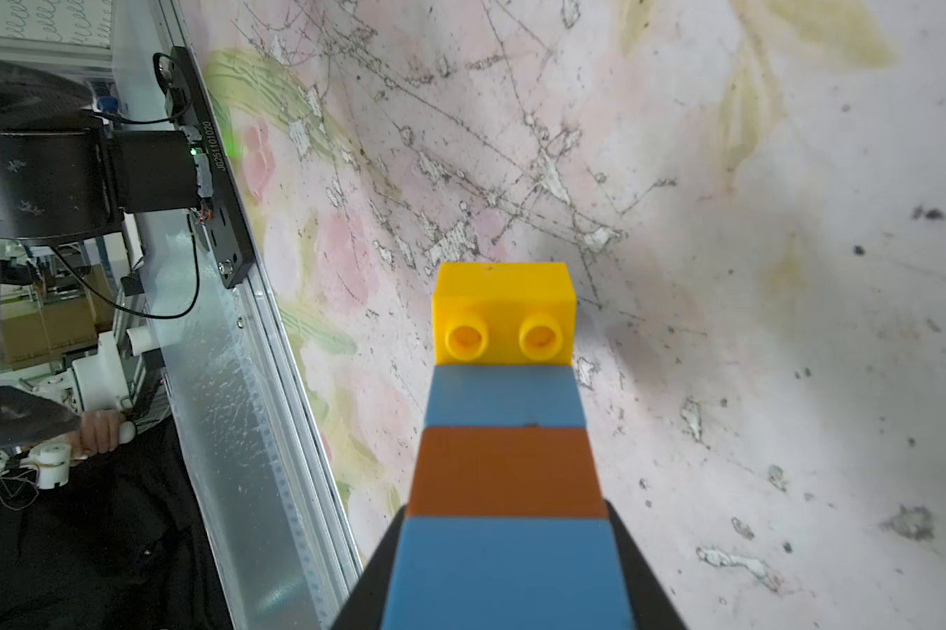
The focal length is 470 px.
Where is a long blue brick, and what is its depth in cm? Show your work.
Position in the image: (506, 614)
Edges: (386, 604), (629, 604)
Size in pixels = 629 − 386 = 243 px
Actual size ≈ 3.3 cm
Distance = focal length × actual size / size in pixels = 470 × 3.3 / 243 = 6.4 cm
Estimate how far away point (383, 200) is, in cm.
23.8
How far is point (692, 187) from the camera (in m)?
0.129
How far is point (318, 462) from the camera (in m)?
0.366
